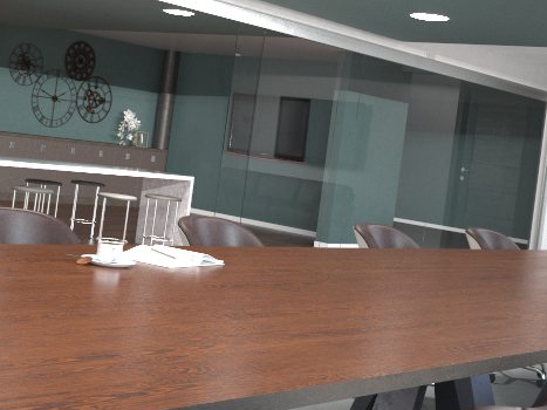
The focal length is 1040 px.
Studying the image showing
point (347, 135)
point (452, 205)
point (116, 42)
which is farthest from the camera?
point (116, 42)

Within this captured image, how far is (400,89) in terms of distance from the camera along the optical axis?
8704 millimetres

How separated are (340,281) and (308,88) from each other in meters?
4.81

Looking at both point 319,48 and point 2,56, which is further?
point 2,56

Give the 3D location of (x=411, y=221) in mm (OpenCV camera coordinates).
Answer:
(1188, 140, 9125)

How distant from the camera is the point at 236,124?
7.14 meters

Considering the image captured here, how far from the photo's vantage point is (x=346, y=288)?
114 inches

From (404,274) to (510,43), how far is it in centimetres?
467

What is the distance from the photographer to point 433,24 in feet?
23.3

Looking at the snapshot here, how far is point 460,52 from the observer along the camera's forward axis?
923 centimetres

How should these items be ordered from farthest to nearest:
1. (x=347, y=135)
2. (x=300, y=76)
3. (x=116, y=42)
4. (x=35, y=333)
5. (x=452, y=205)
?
(x=116, y=42), (x=452, y=205), (x=347, y=135), (x=300, y=76), (x=35, y=333)

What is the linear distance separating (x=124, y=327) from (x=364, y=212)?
264 inches

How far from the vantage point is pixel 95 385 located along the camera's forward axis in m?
1.46

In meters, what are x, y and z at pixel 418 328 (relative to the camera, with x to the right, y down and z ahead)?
(0.32, 0.27, 2.37)

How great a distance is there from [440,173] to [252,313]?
7.34 meters

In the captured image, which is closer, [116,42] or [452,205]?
[452,205]

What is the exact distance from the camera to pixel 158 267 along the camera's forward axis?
9.15 ft

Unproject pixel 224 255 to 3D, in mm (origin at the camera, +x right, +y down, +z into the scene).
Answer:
(-156, 159, 3285)

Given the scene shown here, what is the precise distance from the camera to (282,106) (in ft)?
24.6

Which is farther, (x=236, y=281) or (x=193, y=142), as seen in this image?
(x=193, y=142)

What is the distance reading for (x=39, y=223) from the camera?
332 centimetres

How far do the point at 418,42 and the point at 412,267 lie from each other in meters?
5.23

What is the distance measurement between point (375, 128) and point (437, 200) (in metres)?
1.28
